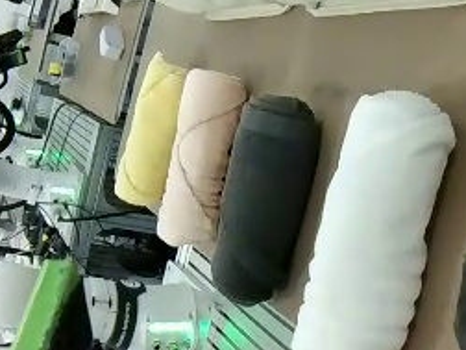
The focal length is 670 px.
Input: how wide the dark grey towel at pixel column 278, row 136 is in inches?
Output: 3.2 inches
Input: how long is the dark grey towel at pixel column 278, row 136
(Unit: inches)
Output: 8.1 inches
